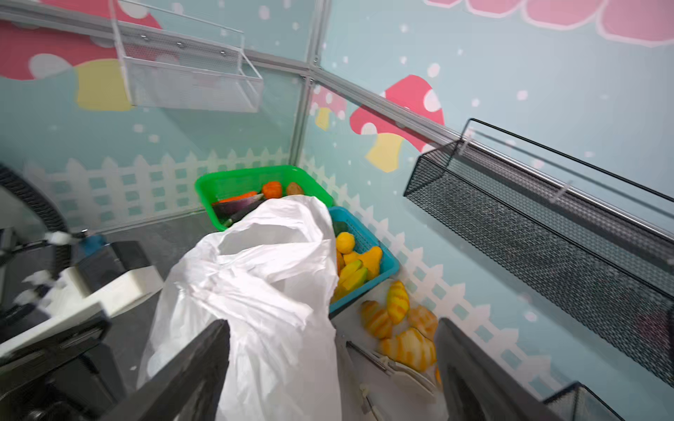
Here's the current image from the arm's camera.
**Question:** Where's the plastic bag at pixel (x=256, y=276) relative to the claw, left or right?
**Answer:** Left

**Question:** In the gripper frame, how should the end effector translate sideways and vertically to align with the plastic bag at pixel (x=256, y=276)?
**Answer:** 2.5 inches to the left; 2.5 inches down

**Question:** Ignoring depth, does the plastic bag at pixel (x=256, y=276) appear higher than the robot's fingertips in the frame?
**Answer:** Yes

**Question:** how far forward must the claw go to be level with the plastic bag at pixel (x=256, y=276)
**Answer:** 3.9 inches

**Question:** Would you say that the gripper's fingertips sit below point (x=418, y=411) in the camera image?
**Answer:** No

